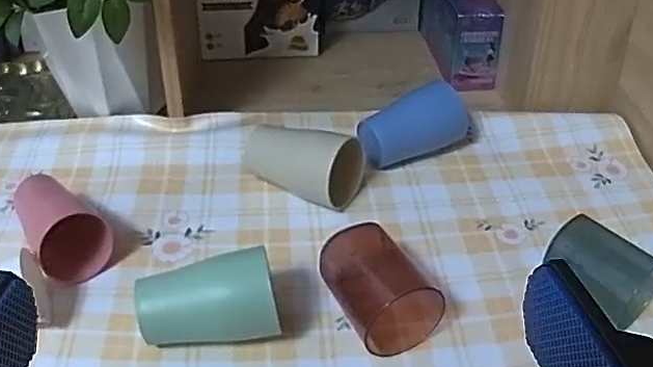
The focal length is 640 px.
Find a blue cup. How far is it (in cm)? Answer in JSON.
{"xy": [426, 122], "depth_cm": 65.7}
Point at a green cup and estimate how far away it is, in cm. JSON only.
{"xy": [218, 299], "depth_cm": 45.6}
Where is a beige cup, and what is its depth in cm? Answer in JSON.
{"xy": [316, 163], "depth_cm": 59.3}
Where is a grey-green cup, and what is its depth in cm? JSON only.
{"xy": [622, 277], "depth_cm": 44.6}
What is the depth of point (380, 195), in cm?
63.8
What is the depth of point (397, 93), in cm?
85.3
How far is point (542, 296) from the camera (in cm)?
10.4
